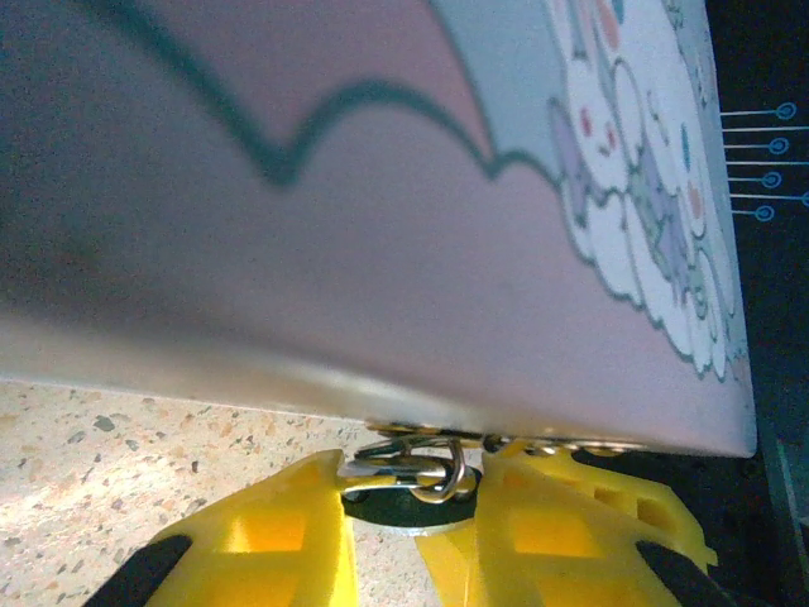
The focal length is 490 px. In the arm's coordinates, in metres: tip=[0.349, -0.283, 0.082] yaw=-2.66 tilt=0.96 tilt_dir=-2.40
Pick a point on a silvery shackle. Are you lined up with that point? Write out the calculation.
Silvery shackle: pixel (430, 471)
Going straight down, the gripper lands at: (411, 483)
Error right in the image: about -0.006 m, ignoring height (the point only appears right of the landing spot because of the viewpoint)
Error up in the image: about 0.009 m
Image right, in the arm's axes = (cos(yaw), sin(yaw)) = (cos(-2.66), sin(-2.66)) = (-0.886, -0.463)
Image up, in the arm's axes = (-sin(yaw), cos(yaw)) = (0.463, -0.886)
Move = error right * image right + error up * image up = -0.006 * (-0.886, -0.463) + 0.009 * (0.463, -0.886) = (0.009, -0.005) m
Goal = tip + move = (0.349, -0.283) + (0.009, -0.005) = (0.358, -0.288) m
Distance to move = sqrt(0.009^2 + (-0.005)^2) = 0.010 m
Lined up (within 0.02 m)? 0.010 < 0.02, so yes
